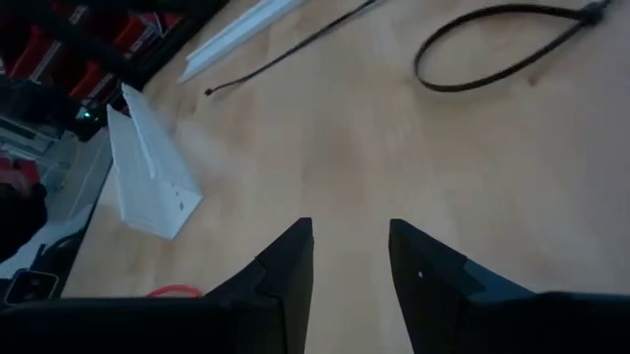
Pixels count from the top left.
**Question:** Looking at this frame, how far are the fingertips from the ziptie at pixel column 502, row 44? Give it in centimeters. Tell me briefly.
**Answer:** 14.2cm, roughly.

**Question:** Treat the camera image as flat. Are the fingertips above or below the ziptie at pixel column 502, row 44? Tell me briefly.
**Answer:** The fingertips appear below the ziptie at pixel column 502, row 44 in the camera image.

